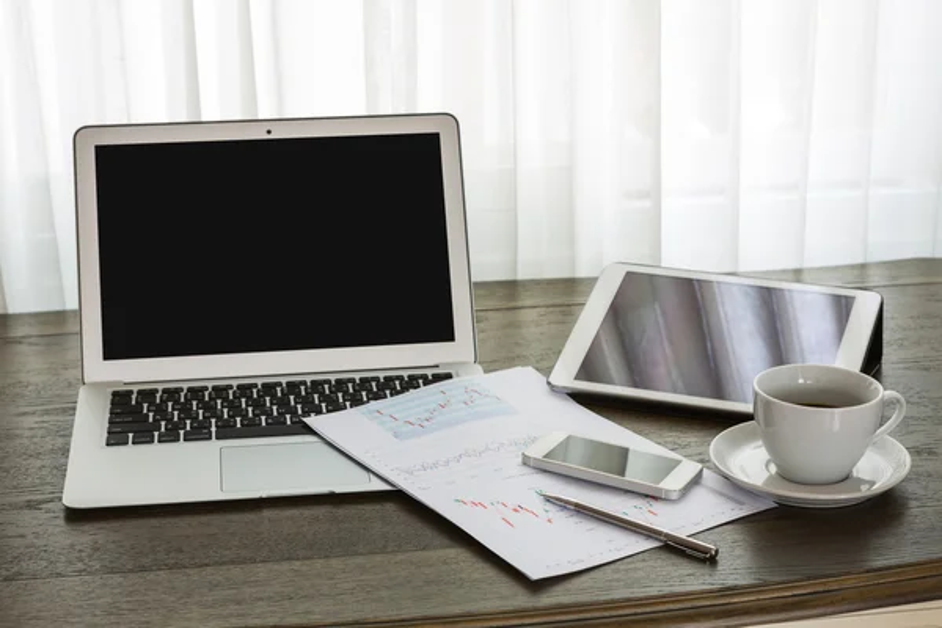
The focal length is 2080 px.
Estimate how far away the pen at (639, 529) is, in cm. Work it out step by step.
Edges: (543, 497), (718, 556)
Actual span across the view ≈ 12.5 cm
Apparent span = √((718 − 543)² + (556 − 497)²) = 185 px
Depth = focal length × actual span / apparent span = 2080 × 12.5 / 185 = 140.5 cm
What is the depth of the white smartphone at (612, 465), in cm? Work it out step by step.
Edges: (532, 444), (694, 482)
Actual span across the view ≈ 11.9 cm
Apparent span = √((694 − 532)² + (482 − 444)²) = 166 px
Depth = focal length × actual span / apparent span = 2080 × 11.9 / 166 = 149.1 cm
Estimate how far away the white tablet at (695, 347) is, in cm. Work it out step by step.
Edges: (573, 326), (881, 362)
Actual span across the view ≈ 24.7 cm
Apparent span = √((881 − 573)² + (362 − 326)²) = 310 px
Depth = focal length × actual span / apparent span = 2080 × 24.7 / 310 = 165.7 cm
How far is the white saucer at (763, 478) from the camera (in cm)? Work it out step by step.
Edges: (708, 450), (910, 470)
Actual span across the view ≈ 14.4 cm
Apparent span = √((910 − 708)² + (470 − 450)²) = 203 px
Depth = focal length × actual span / apparent span = 2080 × 14.4 / 203 = 147.5 cm
